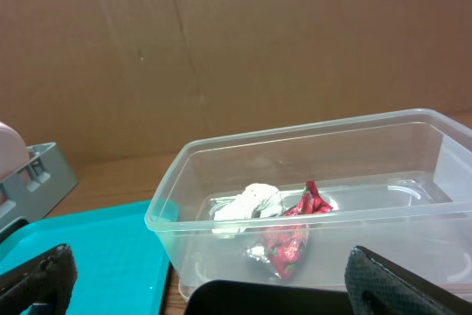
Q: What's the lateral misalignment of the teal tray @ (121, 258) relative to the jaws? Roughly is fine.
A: Left by 12 cm
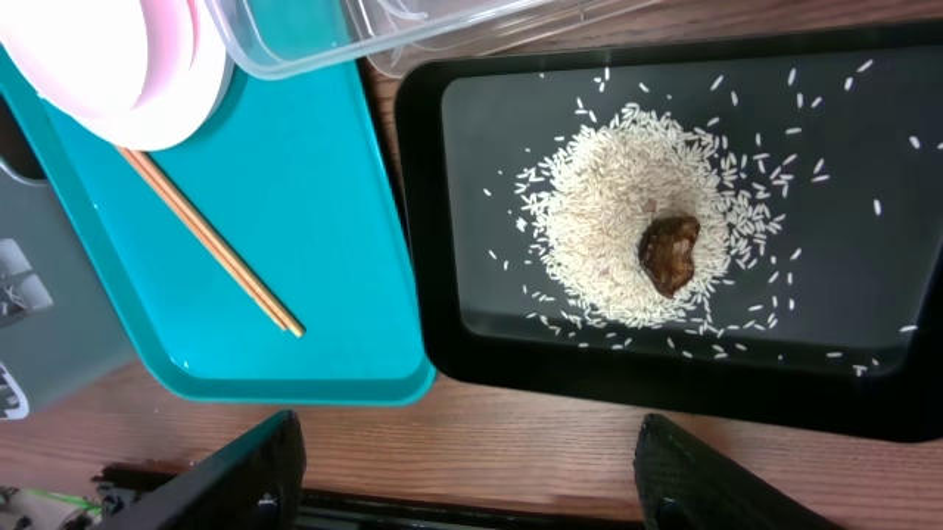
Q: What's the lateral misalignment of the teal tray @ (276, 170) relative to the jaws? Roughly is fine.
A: Left by 13 cm
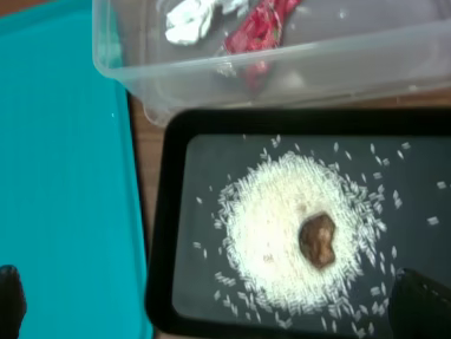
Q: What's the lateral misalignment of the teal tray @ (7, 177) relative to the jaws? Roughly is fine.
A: Left by 21 cm
